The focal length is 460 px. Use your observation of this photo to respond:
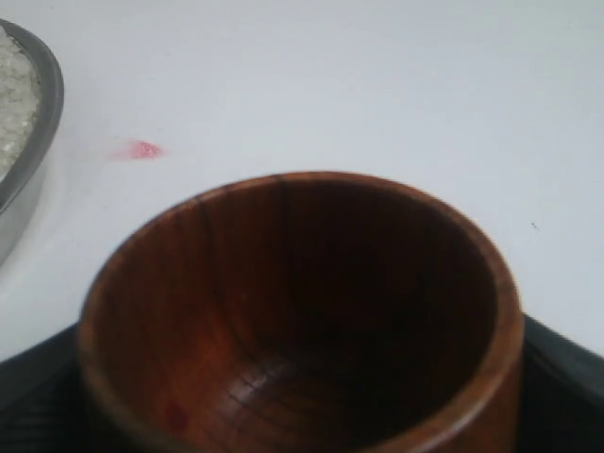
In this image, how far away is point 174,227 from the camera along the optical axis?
10.1 cm

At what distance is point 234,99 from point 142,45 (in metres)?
0.082

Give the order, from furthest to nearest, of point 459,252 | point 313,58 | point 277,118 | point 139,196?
point 313,58 > point 277,118 > point 139,196 > point 459,252

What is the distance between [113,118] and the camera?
235mm

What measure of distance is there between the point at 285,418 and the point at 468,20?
0.900ft

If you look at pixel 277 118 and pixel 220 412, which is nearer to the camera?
pixel 220 412

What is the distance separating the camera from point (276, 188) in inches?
4.25

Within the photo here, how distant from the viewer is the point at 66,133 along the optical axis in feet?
0.745

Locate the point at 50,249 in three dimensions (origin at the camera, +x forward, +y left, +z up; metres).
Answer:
(0.179, 0.096, -0.016)

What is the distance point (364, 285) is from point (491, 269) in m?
0.036

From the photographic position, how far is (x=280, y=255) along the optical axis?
0.114 meters

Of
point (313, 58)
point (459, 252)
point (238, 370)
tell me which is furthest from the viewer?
point (313, 58)

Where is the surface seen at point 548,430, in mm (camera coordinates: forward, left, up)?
(77, -40, -36)

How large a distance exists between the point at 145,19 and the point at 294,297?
0.257 m

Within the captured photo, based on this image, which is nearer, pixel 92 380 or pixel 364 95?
pixel 92 380

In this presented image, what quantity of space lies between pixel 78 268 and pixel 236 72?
0.140m

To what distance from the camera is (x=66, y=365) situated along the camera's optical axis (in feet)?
0.253

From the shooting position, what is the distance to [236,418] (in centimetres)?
10.8

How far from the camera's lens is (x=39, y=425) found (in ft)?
0.233

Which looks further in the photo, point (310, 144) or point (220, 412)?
point (310, 144)

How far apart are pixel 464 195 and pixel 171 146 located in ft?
0.438

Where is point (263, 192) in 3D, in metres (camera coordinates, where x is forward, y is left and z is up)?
(0.108, 0.009, 0.004)

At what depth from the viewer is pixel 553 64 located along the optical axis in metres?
0.260
